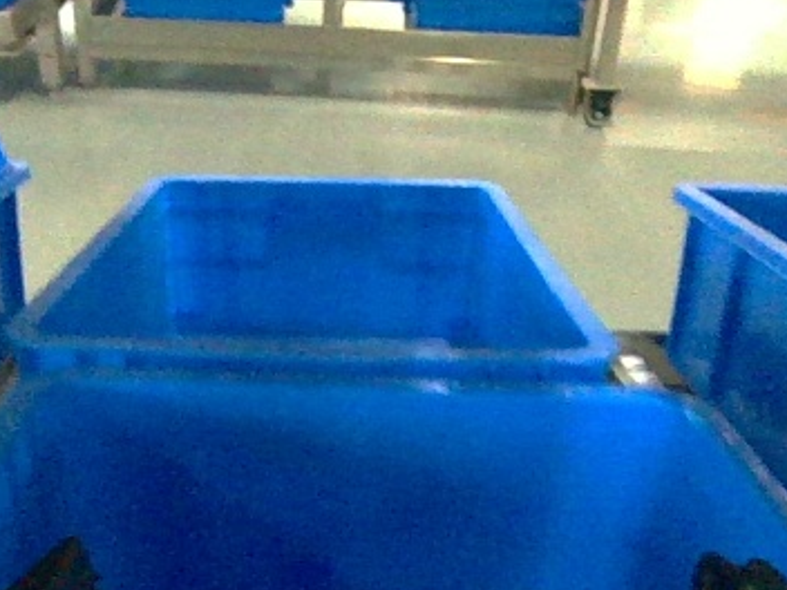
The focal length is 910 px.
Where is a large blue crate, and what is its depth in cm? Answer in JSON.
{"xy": [421, 280], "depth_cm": 85.7}
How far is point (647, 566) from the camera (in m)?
0.43
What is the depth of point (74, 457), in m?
0.43
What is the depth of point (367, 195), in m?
0.83
